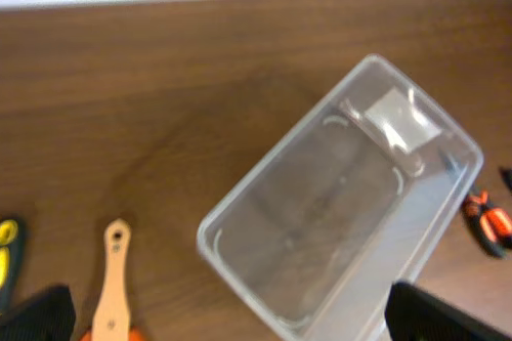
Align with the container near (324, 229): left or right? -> Right.
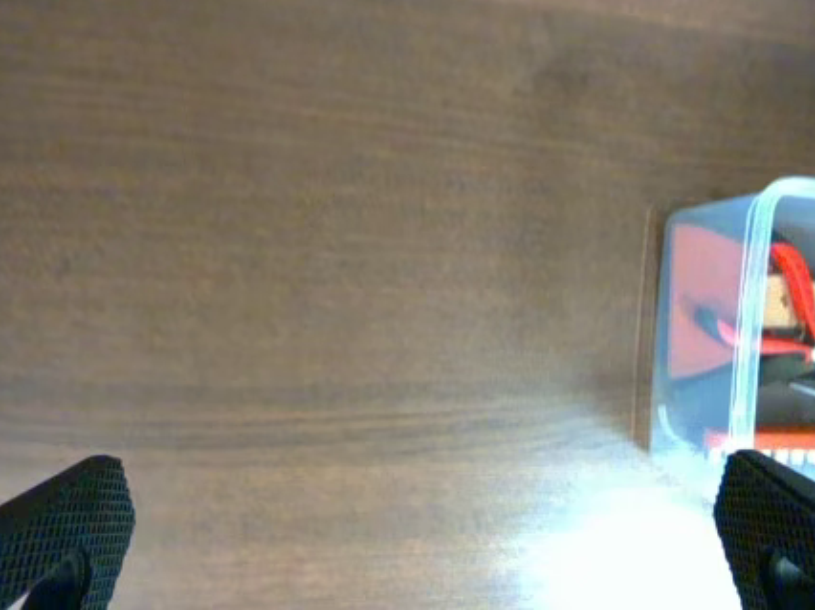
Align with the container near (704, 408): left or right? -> Right.
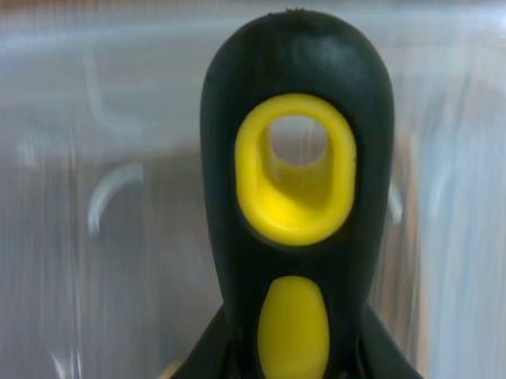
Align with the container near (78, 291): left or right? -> Left.
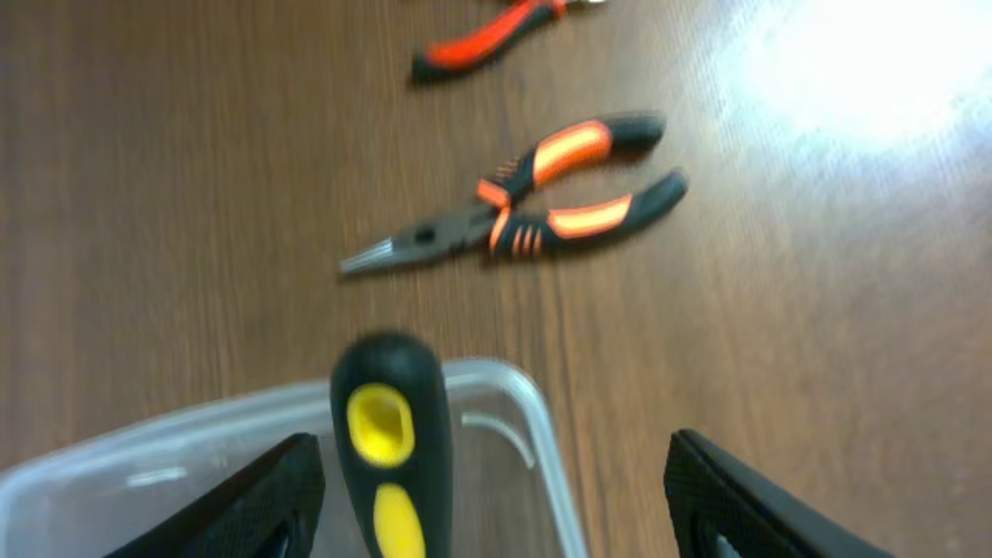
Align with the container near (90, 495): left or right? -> Left.
